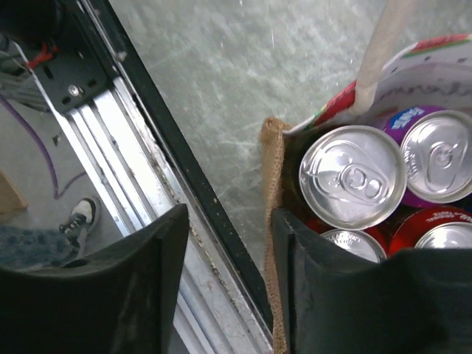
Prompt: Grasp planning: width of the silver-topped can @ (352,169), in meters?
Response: Roughly 0.052 m.

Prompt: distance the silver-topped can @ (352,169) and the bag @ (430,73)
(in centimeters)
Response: Roughly 9.5 cm.

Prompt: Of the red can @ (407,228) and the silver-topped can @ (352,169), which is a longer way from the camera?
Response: The red can.

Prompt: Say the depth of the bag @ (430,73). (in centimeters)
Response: Roughly 18.0 cm.

